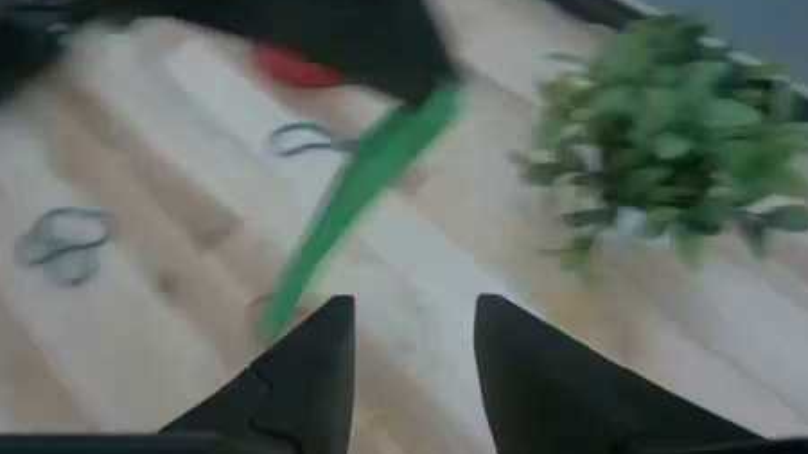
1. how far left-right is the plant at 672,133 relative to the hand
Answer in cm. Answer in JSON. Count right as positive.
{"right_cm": 13.6}
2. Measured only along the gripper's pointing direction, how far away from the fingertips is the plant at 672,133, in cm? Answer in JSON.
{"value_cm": 17.5}
